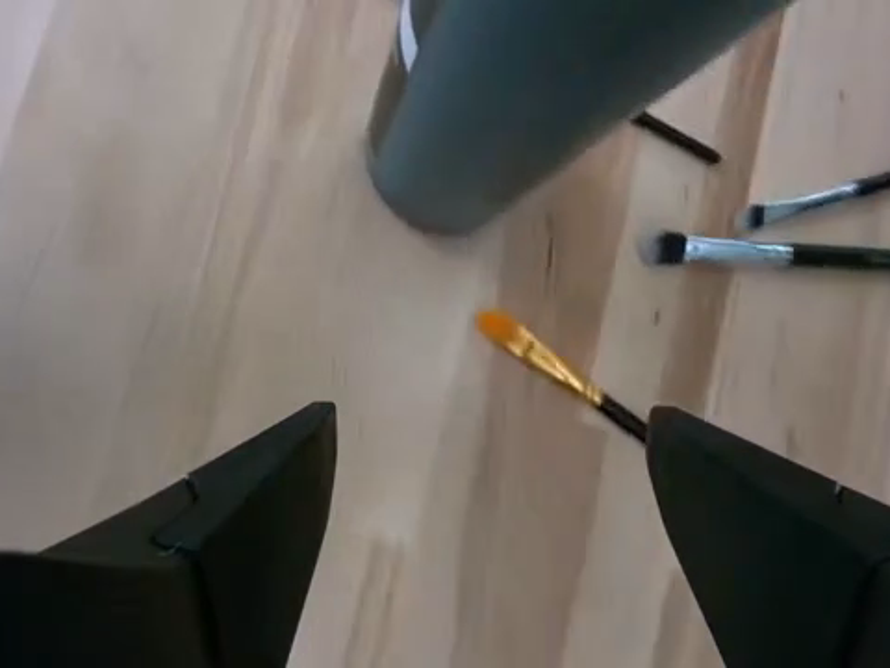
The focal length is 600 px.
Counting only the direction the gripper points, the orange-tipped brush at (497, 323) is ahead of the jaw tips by 0.081 meters.
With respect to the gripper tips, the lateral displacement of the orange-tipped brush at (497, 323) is 0.007 meters to the right.
